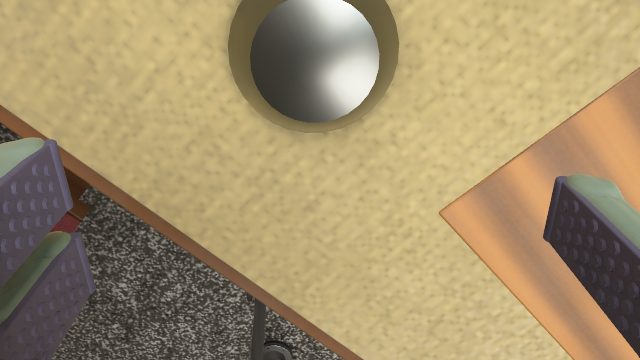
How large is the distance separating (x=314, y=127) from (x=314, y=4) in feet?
0.20

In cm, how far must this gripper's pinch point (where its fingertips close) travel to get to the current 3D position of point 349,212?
16.8

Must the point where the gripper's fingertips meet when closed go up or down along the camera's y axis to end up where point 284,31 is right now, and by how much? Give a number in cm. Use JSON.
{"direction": "up", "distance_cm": 7.4}

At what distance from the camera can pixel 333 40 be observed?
0.23 meters

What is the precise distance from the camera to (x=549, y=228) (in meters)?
0.13

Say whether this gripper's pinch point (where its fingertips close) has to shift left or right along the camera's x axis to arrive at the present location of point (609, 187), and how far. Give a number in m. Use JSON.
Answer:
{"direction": "right", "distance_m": 0.069}

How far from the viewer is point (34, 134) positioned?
27.9 cm

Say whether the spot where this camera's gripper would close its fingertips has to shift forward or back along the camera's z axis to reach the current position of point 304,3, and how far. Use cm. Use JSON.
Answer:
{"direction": "forward", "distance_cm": 9.3}

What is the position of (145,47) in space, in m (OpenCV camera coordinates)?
(-0.085, -0.065, 0.251)

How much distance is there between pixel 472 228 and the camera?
30.6cm

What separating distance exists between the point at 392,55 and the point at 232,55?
0.254ft

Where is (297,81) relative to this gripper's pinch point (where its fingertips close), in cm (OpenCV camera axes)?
(-0.9, -5.4, 10.6)

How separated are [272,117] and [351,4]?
0.224 ft

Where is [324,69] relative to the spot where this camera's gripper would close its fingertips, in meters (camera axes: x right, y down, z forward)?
(0.003, -0.059, 0.104)

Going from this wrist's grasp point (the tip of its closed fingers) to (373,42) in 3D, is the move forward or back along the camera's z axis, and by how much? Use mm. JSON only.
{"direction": "forward", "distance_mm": 103}

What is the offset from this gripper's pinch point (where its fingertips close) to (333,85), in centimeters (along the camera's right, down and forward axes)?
(0.8, -5.2, 10.8)

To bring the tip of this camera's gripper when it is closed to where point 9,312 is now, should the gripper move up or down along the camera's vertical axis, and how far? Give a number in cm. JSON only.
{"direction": "down", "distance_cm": 1.9}

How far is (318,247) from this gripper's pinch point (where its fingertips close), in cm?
18.0

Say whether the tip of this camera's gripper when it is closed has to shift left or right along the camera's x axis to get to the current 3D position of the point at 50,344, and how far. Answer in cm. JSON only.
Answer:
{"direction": "left", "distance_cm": 6.0}

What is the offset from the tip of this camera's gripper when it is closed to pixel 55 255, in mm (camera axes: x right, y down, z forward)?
(-62, 10, -9)
